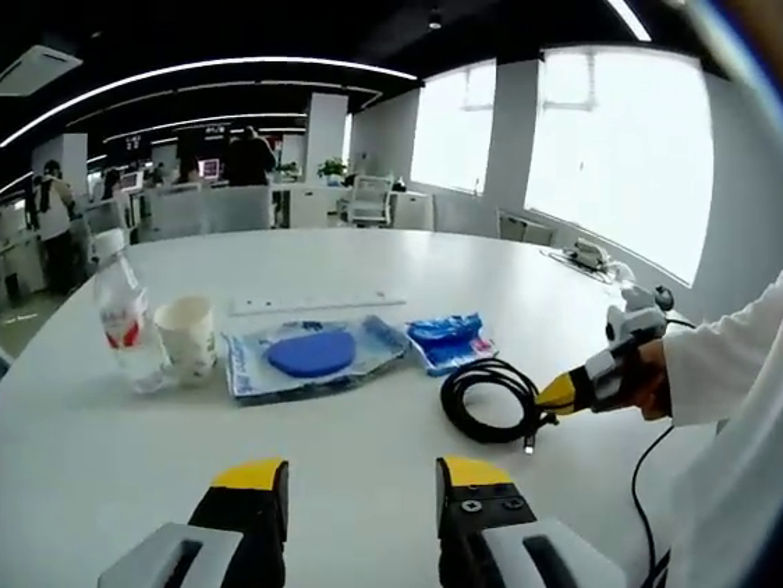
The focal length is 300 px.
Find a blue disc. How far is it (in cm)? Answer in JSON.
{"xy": [308, 356], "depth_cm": 33.5}
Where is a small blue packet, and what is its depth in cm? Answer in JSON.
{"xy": [447, 342], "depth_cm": 38.2}
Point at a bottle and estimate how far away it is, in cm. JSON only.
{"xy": [133, 337], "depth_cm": 22.3}
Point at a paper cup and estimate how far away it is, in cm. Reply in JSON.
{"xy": [194, 310], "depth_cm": 29.0}
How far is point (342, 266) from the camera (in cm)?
64.2
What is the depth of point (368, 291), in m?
0.533
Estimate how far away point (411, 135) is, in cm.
384.3
